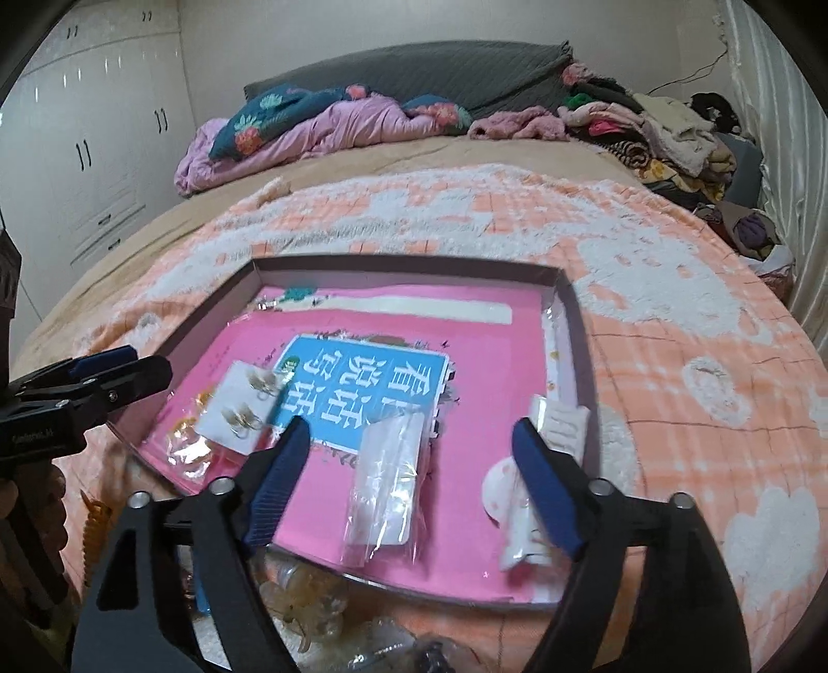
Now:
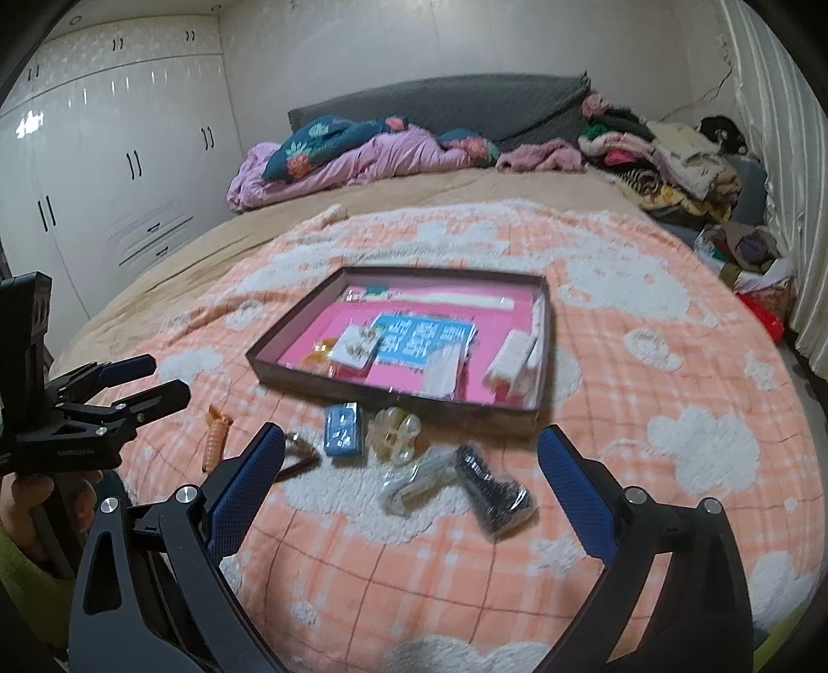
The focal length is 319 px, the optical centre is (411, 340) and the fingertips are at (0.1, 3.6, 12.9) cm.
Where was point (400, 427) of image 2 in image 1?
[308, 605]
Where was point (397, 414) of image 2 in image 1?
[301, 578]
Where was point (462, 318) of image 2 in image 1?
[427, 343]
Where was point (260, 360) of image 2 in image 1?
[120, 431]
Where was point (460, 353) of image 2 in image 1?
[423, 426]
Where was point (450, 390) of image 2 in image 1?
[403, 529]
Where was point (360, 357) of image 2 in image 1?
[248, 432]
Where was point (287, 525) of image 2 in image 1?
out of view
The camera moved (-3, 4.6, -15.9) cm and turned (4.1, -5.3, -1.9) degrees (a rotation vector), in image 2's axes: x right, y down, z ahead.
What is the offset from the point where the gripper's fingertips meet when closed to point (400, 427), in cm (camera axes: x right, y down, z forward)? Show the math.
Same point in image 1: (308, 605)
Lens distortion: too large to triangulate
Depth ≈ 24.5 cm
Right of the camera ≈ -0.9 cm
Down from the camera ≈ 6.9 cm
From the fingertips = (right, down, depth) − fingertips = (-0.9, 6.9, 24.5) − (0.1, 3.6, 12.9) = (-1.0, 3.3, 11.6) cm
Between the fingers? no
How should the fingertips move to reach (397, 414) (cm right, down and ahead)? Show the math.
Same point in image 1: (301, 578)
Lens distortion: too large to triangulate
Depth ≈ 25.4 cm
Right of the camera = (x − centre x) × depth ÷ focal length = (397 − 411) × 25.4 ÷ 319 = -1.1 cm
Down from the camera = (y − centre y) × depth ÷ focal length = (414 − 340) × 25.4 ÷ 319 = 5.9 cm
From the fingertips = (right, down, depth) − fingertips = (-1.1, 5.9, 25.4) − (0.1, 3.6, 12.9) = (-1.2, 2.3, 12.5) cm
Between the fingers? no
